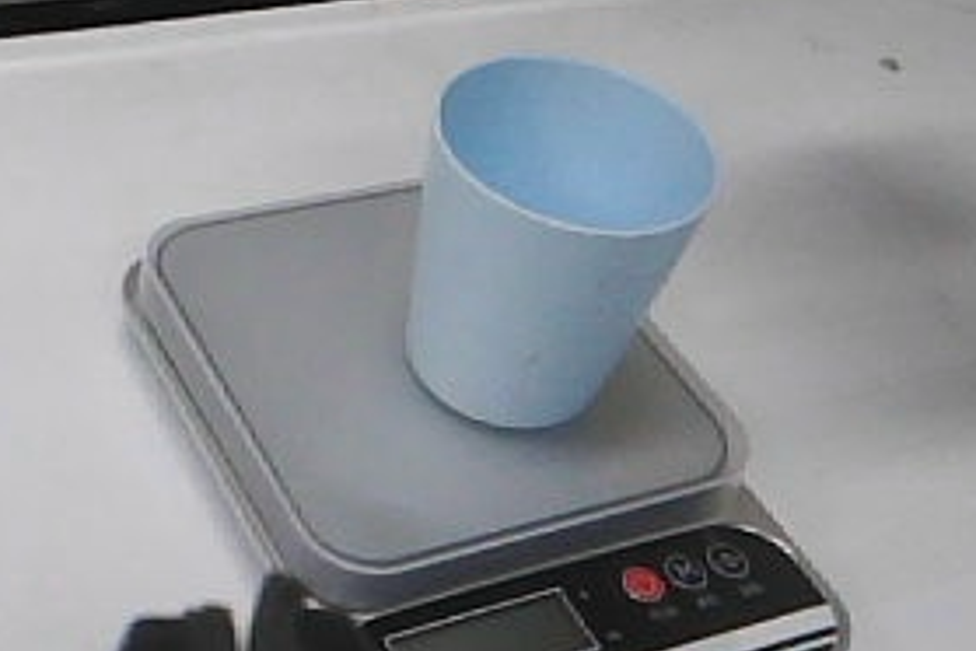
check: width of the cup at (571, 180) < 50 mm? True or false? False
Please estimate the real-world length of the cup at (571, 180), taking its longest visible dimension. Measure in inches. close to 3.9 in
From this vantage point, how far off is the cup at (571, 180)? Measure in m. The camera is 0.480 m from the cup at (571, 180).
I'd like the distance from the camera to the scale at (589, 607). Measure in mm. 456 mm.
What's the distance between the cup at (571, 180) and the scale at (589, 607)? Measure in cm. Roughly 11.8 cm in a straight line.
